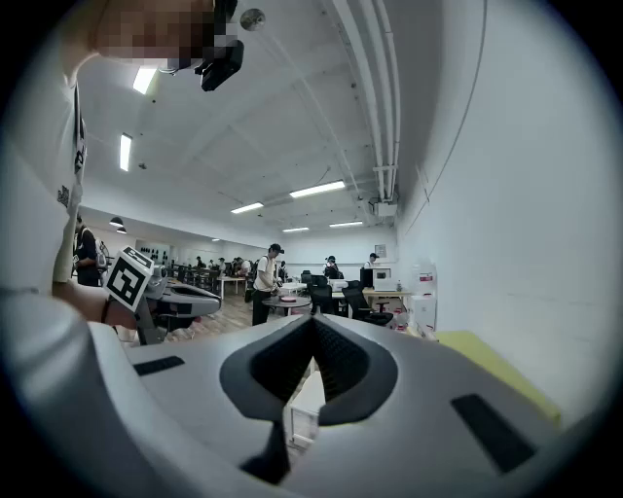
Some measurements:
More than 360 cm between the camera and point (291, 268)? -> yes
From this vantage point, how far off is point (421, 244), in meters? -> It's about 2.29 m away.
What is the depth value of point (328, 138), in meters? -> Depth: 2.62 m.
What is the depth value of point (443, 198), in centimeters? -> 124 cm from the camera.
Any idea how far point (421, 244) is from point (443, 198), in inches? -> 50 in
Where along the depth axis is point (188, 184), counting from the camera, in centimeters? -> The depth is 390 cm.
